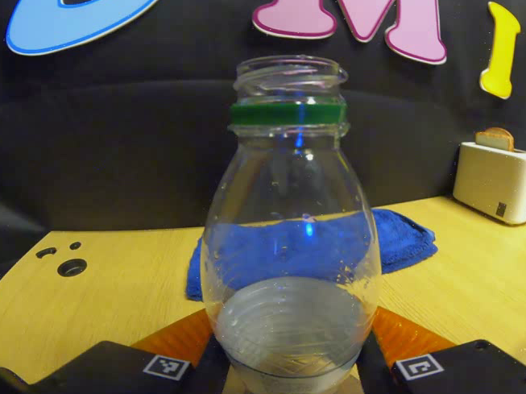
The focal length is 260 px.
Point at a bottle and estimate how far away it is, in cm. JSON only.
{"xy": [291, 271], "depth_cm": 7.1}
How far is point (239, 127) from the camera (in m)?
0.075
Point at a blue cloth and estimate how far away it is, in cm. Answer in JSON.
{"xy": [316, 246], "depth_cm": 7.2}
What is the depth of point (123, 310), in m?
0.220
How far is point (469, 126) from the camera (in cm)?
46.2
